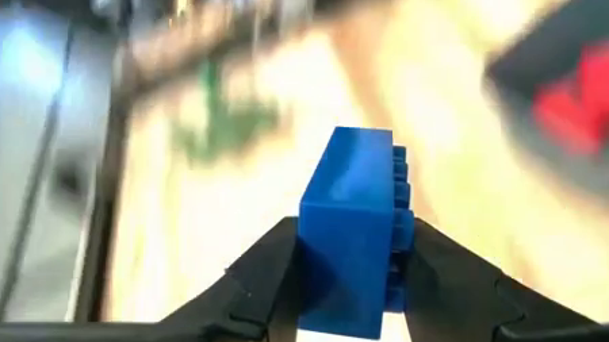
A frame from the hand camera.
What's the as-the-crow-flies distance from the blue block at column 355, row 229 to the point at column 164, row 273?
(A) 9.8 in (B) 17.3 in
B
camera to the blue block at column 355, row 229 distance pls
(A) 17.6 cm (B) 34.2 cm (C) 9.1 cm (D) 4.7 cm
C
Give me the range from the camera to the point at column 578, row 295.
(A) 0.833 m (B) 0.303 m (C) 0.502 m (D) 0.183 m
B
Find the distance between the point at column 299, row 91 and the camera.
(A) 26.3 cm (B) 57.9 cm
B
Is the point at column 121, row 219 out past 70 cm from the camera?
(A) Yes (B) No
B
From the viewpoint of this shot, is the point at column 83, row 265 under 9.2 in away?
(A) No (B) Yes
A
